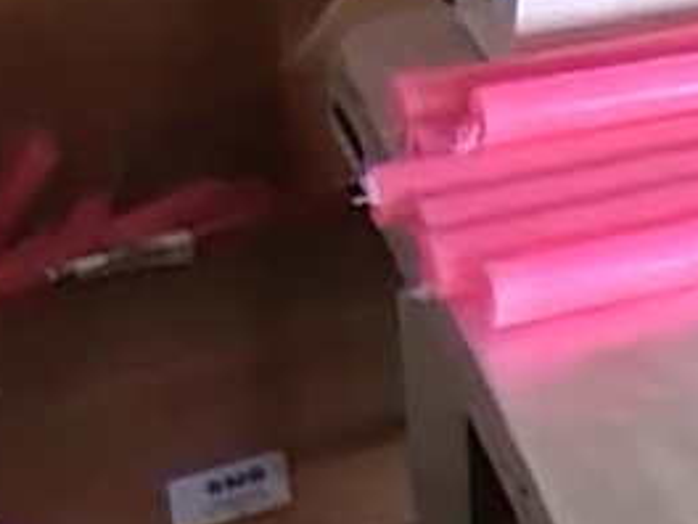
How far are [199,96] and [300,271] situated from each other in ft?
0.769

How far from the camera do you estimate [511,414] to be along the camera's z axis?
1.805 feet

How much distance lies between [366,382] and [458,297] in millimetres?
462

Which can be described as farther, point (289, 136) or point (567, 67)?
point (289, 136)

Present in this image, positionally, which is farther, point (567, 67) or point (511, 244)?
point (567, 67)

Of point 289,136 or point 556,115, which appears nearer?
point 556,115

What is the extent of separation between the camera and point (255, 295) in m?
1.012

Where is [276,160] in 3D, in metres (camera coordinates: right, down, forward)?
(-0.048, -0.068, 1.133)

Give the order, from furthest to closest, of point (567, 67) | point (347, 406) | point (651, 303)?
point (347, 406) → point (567, 67) → point (651, 303)

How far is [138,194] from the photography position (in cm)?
115.4

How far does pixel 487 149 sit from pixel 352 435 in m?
0.498

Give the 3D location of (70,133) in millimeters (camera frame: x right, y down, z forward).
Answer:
(-191, -87, 1177)

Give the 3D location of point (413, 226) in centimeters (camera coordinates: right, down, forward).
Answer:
(2.4, -1.3, 62.2)

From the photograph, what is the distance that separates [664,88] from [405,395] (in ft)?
1.492

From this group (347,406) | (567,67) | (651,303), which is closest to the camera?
(651,303)

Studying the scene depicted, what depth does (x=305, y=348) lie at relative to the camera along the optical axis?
103.9 cm

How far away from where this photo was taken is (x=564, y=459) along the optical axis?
1.732ft

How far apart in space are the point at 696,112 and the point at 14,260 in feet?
2.122

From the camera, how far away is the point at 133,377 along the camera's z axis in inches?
42.05

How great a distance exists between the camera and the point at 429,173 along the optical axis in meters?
0.645

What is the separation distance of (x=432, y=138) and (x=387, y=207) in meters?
0.045

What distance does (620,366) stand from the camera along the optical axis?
0.564m

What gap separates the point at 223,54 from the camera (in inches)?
46.53
